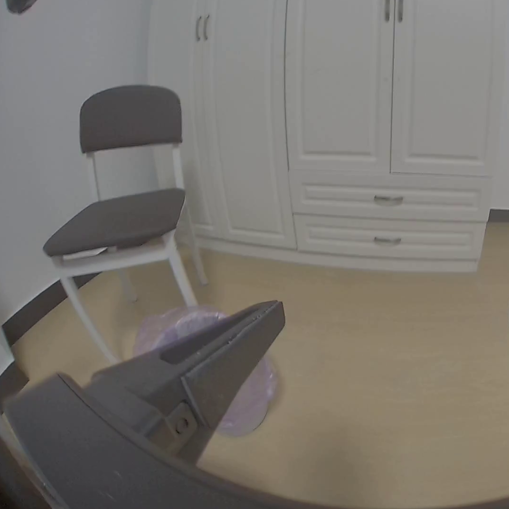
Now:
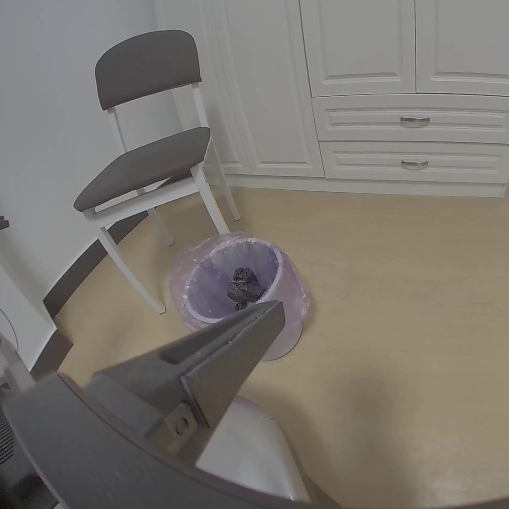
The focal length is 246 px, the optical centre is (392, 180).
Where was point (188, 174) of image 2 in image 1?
[159, 241]
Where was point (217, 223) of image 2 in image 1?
[184, 292]
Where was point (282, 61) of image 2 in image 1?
[263, 132]
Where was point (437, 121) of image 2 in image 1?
[410, 200]
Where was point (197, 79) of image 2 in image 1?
[178, 139]
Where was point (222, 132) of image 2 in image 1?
[197, 194]
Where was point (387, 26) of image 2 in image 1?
[365, 108]
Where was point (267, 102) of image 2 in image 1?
[244, 170]
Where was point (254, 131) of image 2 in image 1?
[230, 197]
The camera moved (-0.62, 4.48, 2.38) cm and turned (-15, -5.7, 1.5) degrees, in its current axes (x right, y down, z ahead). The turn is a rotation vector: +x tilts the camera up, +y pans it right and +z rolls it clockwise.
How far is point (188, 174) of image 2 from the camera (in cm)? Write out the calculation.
Same point in image 1: (159, 241)
Lens distortion: too large to triangulate
Depth by eye ≈ 51.0 cm
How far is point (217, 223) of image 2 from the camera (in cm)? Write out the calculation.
Same point in image 1: (184, 292)
Lens distortion: too large to triangulate
Depth by eye ≈ 58.3 cm
